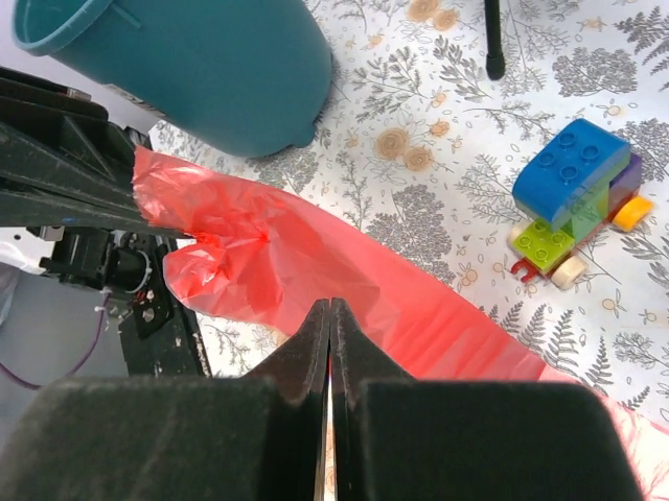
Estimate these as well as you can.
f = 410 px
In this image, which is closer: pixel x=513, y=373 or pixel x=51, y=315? pixel x=513, y=373
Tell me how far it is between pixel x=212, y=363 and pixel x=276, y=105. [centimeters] approx. 32.0 cm
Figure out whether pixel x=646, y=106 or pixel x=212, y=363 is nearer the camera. pixel x=646, y=106
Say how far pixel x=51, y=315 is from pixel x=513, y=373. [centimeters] approx. 78.3 cm
